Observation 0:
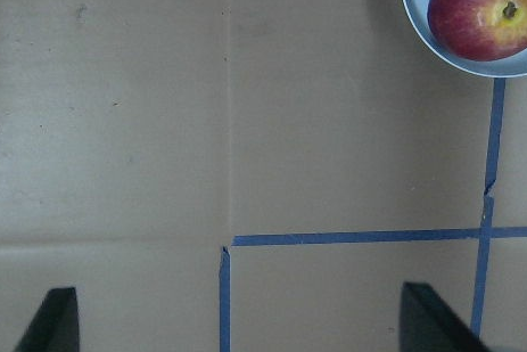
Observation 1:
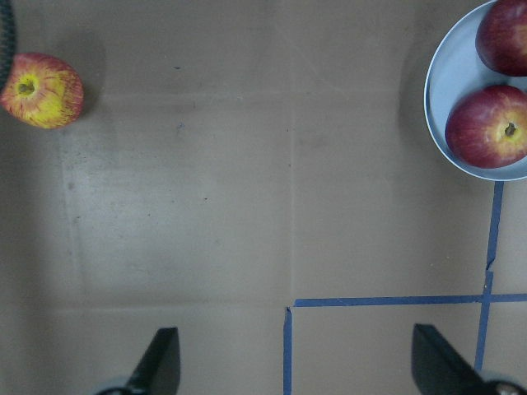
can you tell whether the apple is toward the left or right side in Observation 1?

Left

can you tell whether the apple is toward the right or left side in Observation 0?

Right

